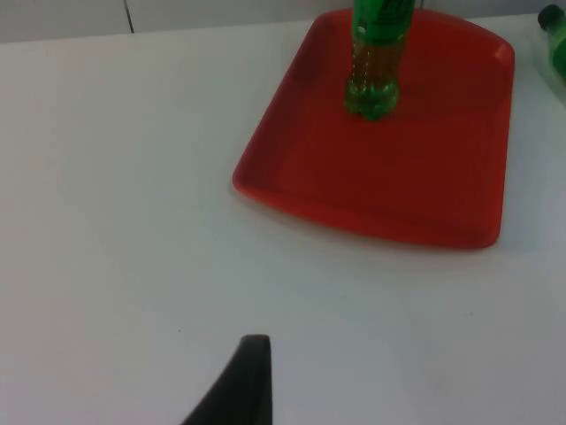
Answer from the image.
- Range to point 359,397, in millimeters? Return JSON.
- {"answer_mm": 408}
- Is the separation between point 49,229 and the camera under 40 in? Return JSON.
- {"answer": true}
